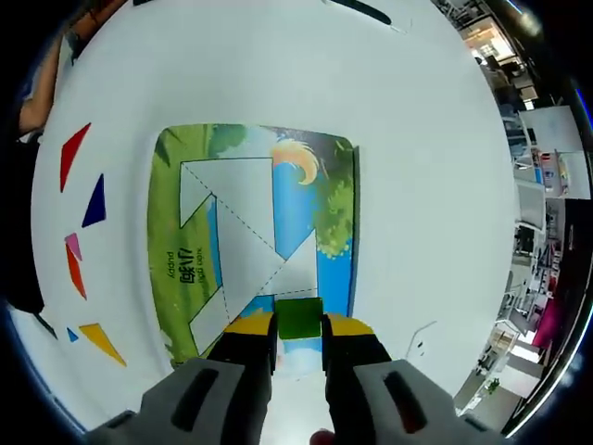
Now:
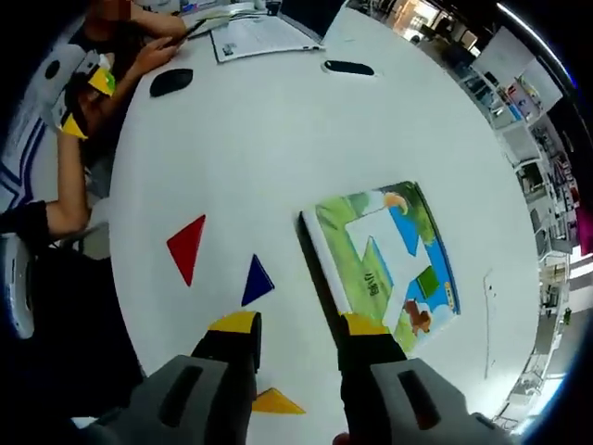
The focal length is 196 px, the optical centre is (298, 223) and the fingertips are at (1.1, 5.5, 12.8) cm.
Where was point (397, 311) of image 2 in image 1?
[221, 324]
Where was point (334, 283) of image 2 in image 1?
[141, 239]
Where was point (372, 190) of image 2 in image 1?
[261, 126]
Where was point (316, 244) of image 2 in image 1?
[140, 178]
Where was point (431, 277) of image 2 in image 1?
[309, 308]
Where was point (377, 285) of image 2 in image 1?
[194, 272]
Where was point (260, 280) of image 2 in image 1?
[99, 206]
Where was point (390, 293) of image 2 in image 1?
[213, 294]
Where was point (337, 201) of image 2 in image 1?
[197, 128]
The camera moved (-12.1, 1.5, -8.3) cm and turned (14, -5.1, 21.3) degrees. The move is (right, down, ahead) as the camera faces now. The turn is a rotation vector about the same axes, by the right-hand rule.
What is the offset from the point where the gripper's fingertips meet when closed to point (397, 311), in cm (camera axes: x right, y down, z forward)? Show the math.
Match in image 1: (221, 324)
Lens distortion: too large to triangulate
Depth by eye ≈ 18.3 cm
Right of the camera ≈ 10.9 cm
Down from the camera ≈ 9.7 cm
From the fingertips = (right, down, depth) - fingertips = (10.9, 9.7, 18.3) - (1.1, 5.5, 12.8) = (9.8, 4.2, 5.5) cm
If I closed now, would that point be between the fingertips? no
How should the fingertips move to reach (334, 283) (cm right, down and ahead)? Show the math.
Match in image 1: (141, 239)
Lens distortion: too large to triangulate
Depth by eye ≈ 18.5 cm
Right of the camera ≈ 3.5 cm
Down from the camera ≈ 5.9 cm
From the fingertips = (right, down, depth) - fingertips = (3.5, 5.9, 18.5) - (1.1, 5.5, 12.8) = (2.4, 0.4, 5.7) cm
If I closed now, would that point be between the fingertips? no
